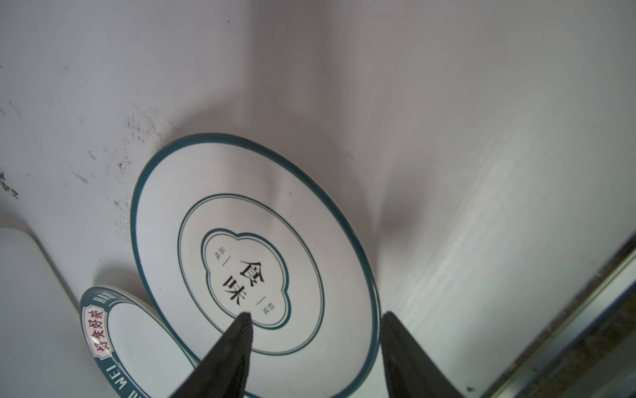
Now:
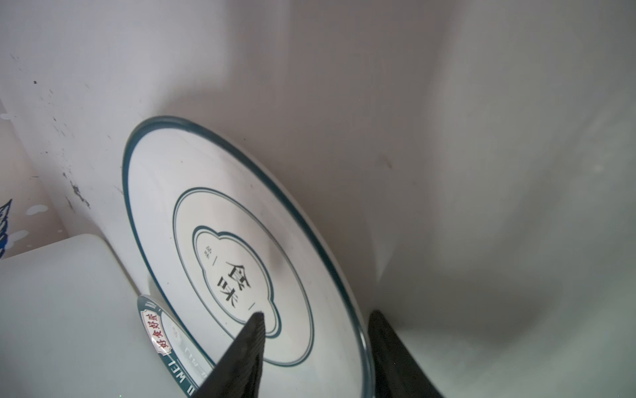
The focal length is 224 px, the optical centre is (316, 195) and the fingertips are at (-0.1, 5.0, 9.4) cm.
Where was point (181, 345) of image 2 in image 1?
[131, 347]
